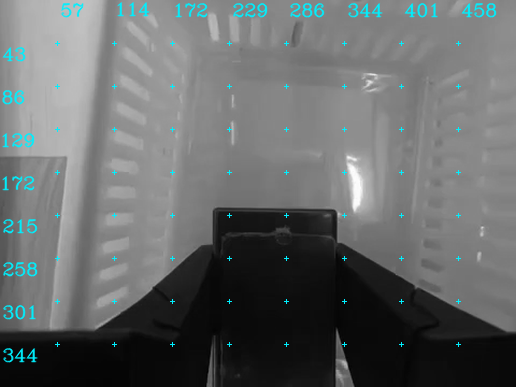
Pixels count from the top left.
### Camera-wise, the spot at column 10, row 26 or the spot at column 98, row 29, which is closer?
The spot at column 98, row 29 is in front.

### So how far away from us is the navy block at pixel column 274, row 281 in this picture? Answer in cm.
The depth is 8.4 cm.

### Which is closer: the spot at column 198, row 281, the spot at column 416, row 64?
The spot at column 198, row 281, by the look of it.

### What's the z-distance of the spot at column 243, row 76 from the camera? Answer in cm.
Roughly 12.6 cm from the viewpoint.

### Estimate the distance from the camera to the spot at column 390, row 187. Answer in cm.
Close to 12.8 cm.

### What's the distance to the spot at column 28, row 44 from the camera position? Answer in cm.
It's about 12.4 cm away.

